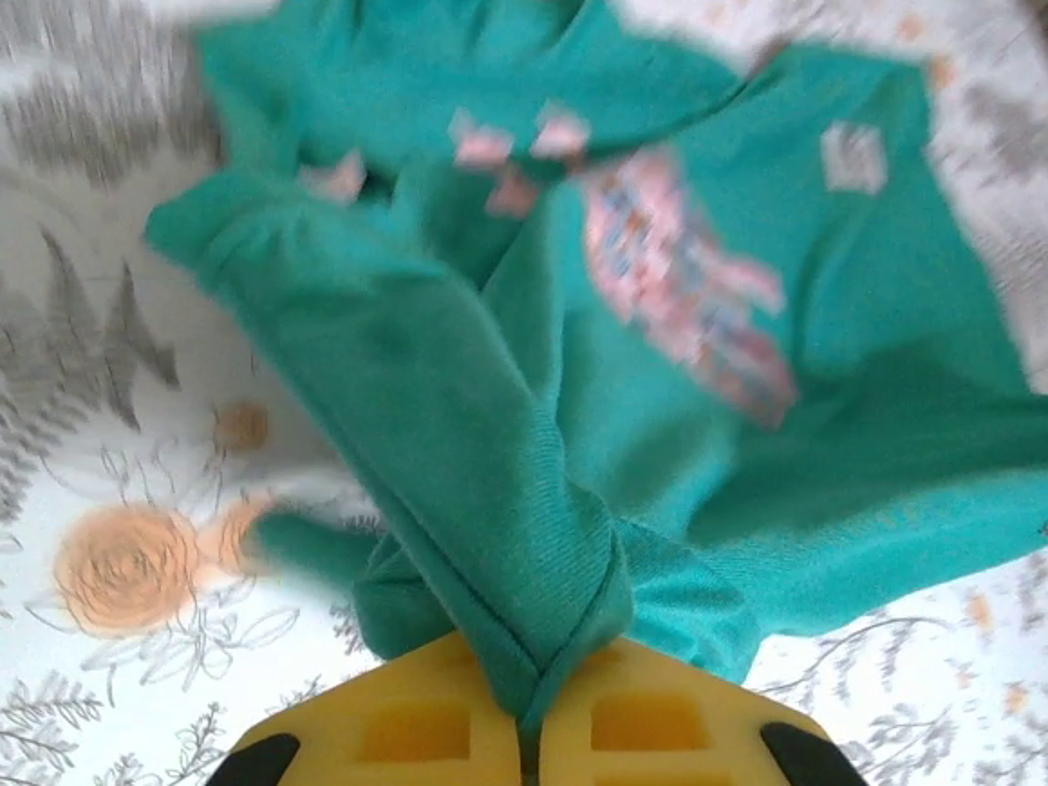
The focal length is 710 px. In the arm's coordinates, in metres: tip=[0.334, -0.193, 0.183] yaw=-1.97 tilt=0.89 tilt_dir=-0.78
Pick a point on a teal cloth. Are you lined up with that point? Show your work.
Teal cloth: pixel (528, 555)
Going straight down, the gripper lands at: (320, 652)
Gap right in the image: about -0.004 m
Gap up in the image: about 0.011 m
Image right, in the arm's axes = (cos(yaw), sin(yaw)) = (cos(-1.97), sin(-1.97)) = (-0.389, -0.921)
Image up, in the arm's axes = (-sin(yaw), cos(yaw)) = (0.921, -0.389)
Move = gap right * image right + gap up * image up = -0.004 * (-0.389, -0.921) + 0.011 * (0.921, -0.389) = (0.012, -0.001) m
Target = tip + move = (0.334, -0.193) + (0.012, -0.001) = (0.346, -0.194) m
Length of the move = sqrt(0.012^2 + (-0.001)^2) = 0.012 m
Lined up (within 0.02 m)? 0.012 < 0.02, so yes
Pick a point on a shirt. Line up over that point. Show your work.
Shirt: pixel (691, 302)
Going straight down, the gripper lands at: (320, 652)
Gap right in the image: about 0.166 m
Gap up in the image: about 0.163 m
Image right, in the arm's axes = (cos(yaw), sin(yaw)) = (cos(-1.97), sin(-1.97)) = (-0.389, -0.921)
Image up, in the arm's axes = (-sin(yaw), cos(yaw)) = (0.921, -0.389)
Move = gap right * image right + gap up * image up = 0.166 * (-0.389, -0.921) + 0.163 * (0.921, -0.389) = (0.086, -0.216) m
Target = tip + move = (0.334, -0.193) + (0.086, -0.216) = (0.420, -0.409) m
Length of the move = sqrt(0.086^2 + (-0.216)^2) = 0.232 m
Lined up before moving (within 0.02 m)? 0.232 >= 0.02, so no
